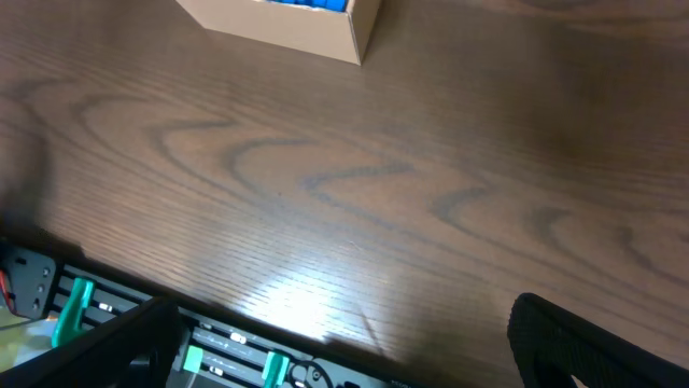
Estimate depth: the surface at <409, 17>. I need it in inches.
14.5 inches

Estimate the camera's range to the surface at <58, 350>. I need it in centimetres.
6.5 centimetres

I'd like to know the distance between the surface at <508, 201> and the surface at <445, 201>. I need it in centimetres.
6.1 centimetres

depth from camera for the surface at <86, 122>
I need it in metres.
0.417 metres

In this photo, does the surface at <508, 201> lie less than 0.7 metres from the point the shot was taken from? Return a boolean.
True

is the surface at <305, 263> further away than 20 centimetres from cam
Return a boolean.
True

